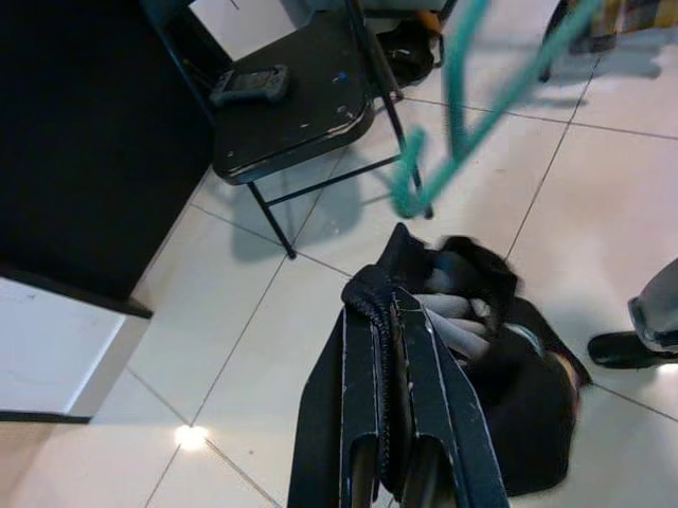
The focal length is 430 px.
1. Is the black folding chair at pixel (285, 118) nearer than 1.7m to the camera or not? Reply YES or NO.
YES
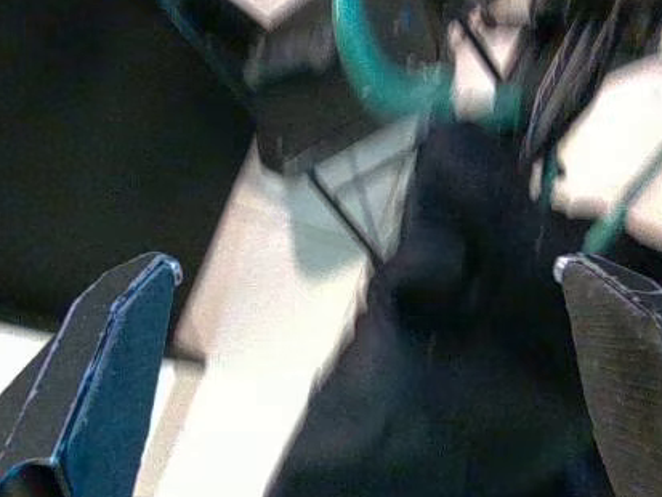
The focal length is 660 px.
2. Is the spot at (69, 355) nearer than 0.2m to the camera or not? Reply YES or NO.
YES
